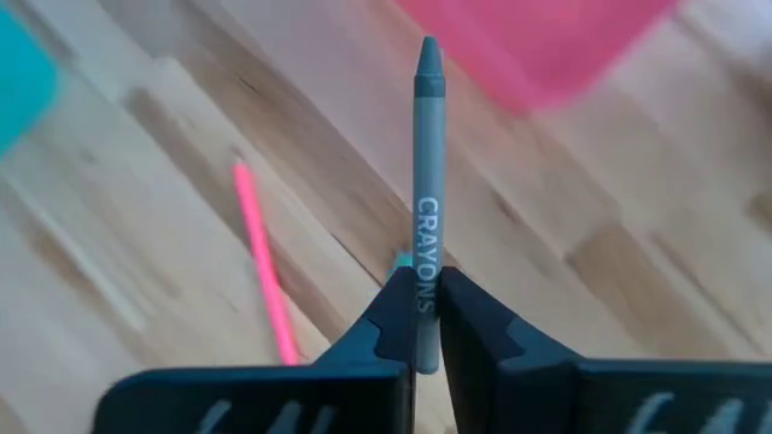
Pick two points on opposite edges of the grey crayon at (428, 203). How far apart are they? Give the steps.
Real span ≈ 8.5 cm
Edge pixels: (426, 374), (431, 38)
Span in the image = √((431 - 426)² + (374 - 38)²) = 336 px
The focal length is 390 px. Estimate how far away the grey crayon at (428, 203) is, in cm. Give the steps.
Distance from the camera = focal length · real span / span in the image = 390 · 8.5 / 336 = 9.9 cm
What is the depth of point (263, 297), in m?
0.234
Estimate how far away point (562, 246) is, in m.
0.222
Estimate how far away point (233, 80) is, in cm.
23.6
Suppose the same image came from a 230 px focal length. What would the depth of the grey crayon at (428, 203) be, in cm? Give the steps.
Distance from the camera = focal length · real span / span in the image = 230 · 8.5 / 336 = 5.8 cm
